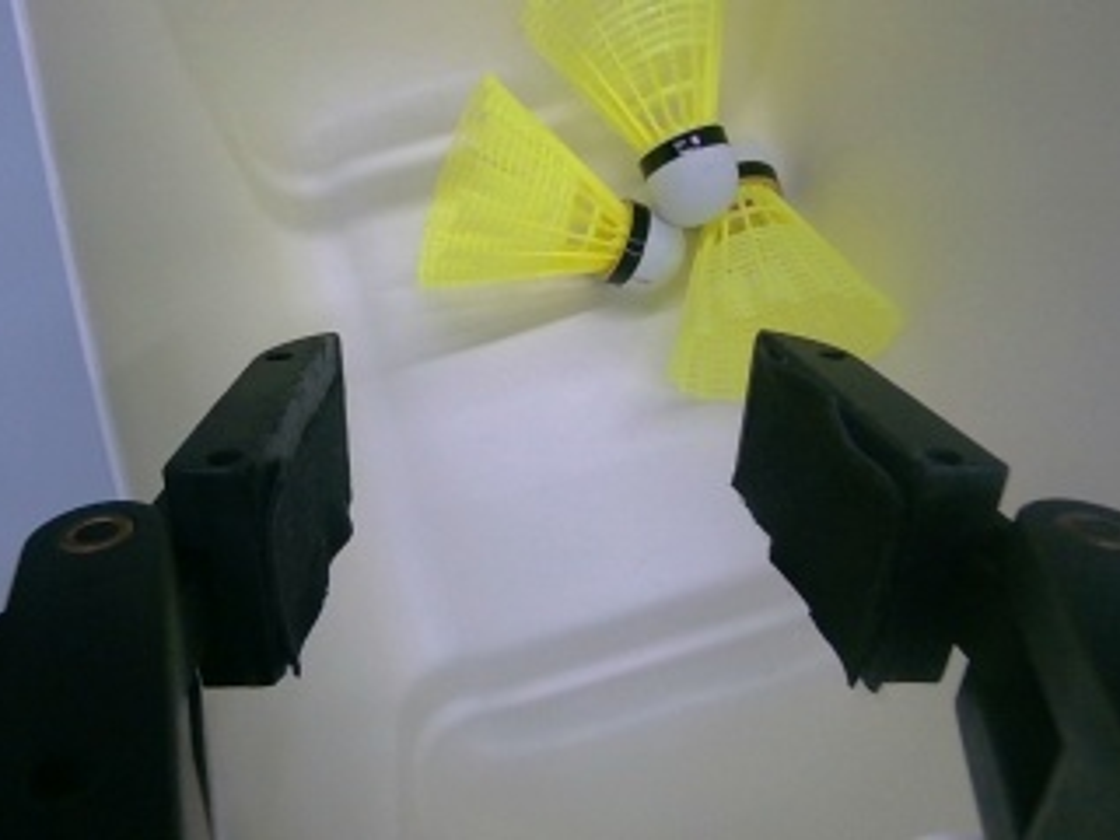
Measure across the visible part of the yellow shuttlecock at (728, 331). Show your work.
Real size ≈ 5.9 cm
Opposite edges: (674, 380), (828, 242)
Apparent size = sqrt((828 - 674)^2 + (380 - 242)^2) = 207 px
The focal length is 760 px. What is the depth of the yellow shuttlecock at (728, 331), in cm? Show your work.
Depth = focal length * real size / apparent size = 760 * 5.9 / 207 = 21.7 cm
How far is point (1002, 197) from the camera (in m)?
0.169
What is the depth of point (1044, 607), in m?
0.064
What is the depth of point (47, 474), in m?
0.256
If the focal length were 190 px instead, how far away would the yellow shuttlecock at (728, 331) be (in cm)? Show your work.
Depth = focal length * real size / apparent size = 190 * 5.9 / 207 = 5.4 cm
